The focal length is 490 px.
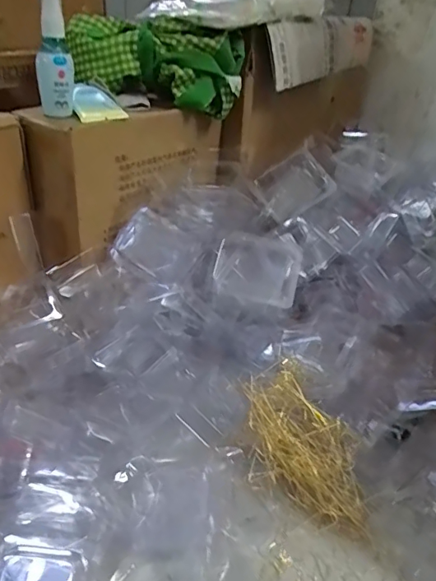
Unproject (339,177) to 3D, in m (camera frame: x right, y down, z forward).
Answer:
(0.157, -0.145, 0.693)

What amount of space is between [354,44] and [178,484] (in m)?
0.731

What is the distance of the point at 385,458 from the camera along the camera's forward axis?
50.7 cm

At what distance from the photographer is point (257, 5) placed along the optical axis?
2.046ft

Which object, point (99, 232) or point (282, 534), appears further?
point (99, 232)

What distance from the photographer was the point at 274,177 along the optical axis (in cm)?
67.8

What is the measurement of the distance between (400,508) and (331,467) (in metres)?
0.084

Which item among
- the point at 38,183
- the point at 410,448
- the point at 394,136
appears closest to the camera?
the point at 410,448

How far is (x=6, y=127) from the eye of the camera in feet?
1.749

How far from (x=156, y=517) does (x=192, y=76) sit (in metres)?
0.514

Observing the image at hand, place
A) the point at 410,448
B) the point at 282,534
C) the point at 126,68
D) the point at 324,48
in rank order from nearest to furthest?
the point at 282,534
the point at 410,448
the point at 126,68
the point at 324,48

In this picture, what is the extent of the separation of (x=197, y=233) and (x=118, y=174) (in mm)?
123

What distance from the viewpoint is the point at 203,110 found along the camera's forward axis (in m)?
0.668

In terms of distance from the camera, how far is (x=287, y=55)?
0.717m

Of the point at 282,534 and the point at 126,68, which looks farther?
the point at 126,68

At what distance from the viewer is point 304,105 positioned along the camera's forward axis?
79.8 centimetres

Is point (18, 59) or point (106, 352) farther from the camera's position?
point (18, 59)

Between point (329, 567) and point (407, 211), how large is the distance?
493 mm

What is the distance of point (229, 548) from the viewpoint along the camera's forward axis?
0.396m

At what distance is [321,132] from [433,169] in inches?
7.32

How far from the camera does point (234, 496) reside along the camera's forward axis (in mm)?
444

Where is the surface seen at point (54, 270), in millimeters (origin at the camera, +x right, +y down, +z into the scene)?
(-177, -21, 526)

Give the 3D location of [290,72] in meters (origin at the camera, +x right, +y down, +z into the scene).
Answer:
(0.095, -0.292, 0.725)
